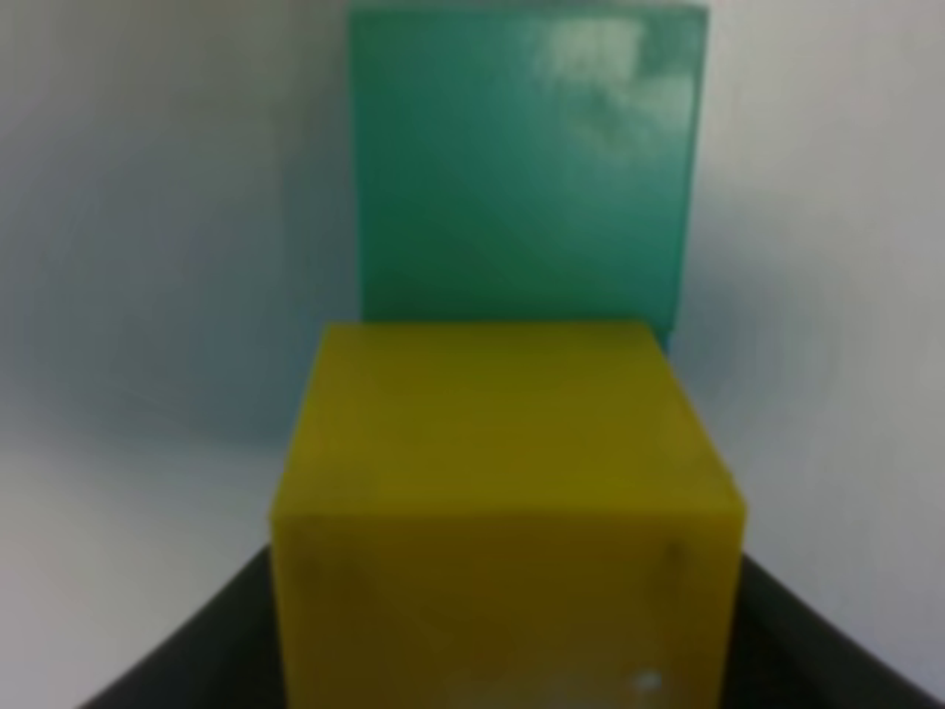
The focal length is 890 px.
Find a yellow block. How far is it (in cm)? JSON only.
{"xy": [510, 510], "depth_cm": 9.1}
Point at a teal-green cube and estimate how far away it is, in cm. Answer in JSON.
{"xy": [526, 136], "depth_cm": 11.6}
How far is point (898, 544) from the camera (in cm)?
18.9
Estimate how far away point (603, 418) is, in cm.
10.4
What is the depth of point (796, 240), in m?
0.159
